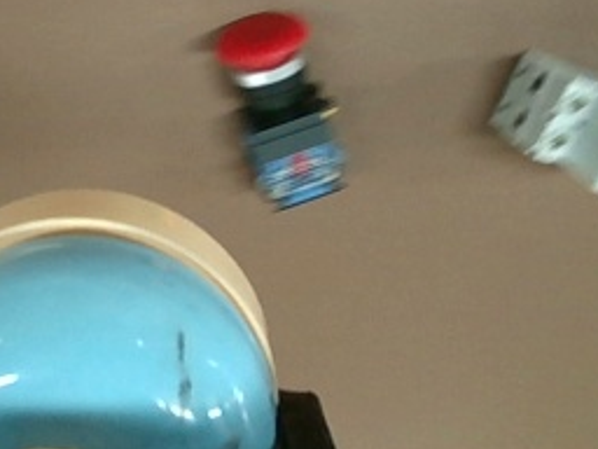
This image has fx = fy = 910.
Looking at this photo, what's the depth of the pale blue domed bell located at <82, 431>?
(1) 1.7cm (2) 11.7cm (3) 3.3cm (4) 6.2cm
Answer:
(2)
From the camera, how far is point <540, 218>?
(1) 46.8cm (2) 65.6cm
Answer:
(1)
Which is farther from the spot the photo was taken from, point <61, 162> or point <517, 188>?
(1) point <61, 162> (2) point <517, 188>
Answer:
(2)
I'd like the distance from the camera to point <559, 10>.
(1) 41.7cm (2) 74.3cm
Answer:
(1)
70cm: is point <468, 38> farther than that from the camera?
(1) Yes (2) No
Answer:
(2)
